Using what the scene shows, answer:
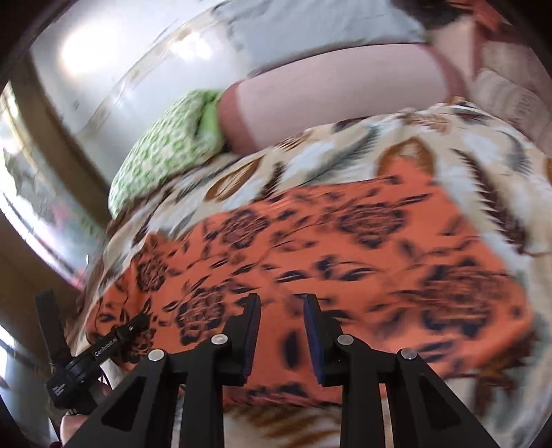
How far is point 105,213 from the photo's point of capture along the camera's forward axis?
34.38 inches

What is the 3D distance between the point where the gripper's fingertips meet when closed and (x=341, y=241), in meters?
0.109

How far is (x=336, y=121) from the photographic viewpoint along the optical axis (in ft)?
1.580

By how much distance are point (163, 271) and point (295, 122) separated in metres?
0.478

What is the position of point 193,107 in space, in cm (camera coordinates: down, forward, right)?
(-43.8, 53.9, -28.0)

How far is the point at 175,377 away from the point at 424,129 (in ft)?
1.647

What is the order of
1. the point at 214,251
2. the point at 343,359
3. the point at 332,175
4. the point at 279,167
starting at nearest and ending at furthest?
the point at 343,359
the point at 214,251
the point at 332,175
the point at 279,167

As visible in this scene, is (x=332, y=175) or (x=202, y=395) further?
(x=332, y=175)

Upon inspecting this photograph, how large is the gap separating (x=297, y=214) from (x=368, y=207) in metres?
0.091

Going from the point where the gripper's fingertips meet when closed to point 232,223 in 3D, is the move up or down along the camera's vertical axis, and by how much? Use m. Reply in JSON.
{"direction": "up", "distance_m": 0.065}

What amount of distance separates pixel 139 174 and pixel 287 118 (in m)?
0.481

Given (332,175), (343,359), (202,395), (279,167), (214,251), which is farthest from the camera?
(279,167)

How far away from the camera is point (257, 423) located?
0.436 ft

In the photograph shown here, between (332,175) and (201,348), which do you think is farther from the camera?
(332,175)

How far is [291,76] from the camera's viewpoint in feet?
1.486

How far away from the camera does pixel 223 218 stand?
0.327 meters

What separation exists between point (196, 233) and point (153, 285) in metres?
0.113

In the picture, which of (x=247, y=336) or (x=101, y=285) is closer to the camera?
(x=247, y=336)

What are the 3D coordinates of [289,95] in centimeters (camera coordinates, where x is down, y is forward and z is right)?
(-39.3, 46.6, 2.6)

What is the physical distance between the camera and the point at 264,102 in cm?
48.6

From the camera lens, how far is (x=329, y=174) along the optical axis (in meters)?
0.335

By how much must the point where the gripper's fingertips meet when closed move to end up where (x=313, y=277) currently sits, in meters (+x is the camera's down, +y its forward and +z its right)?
(-0.005, 0.062, 0.030)

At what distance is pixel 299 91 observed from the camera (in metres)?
0.457

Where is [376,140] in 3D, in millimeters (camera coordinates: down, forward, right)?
(-198, 345, 187)

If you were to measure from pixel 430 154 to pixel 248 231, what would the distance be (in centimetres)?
32.6

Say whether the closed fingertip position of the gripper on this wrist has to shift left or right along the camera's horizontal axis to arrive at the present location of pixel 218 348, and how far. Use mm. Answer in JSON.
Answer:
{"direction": "left", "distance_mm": 24}

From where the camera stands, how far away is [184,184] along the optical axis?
53.1 cm
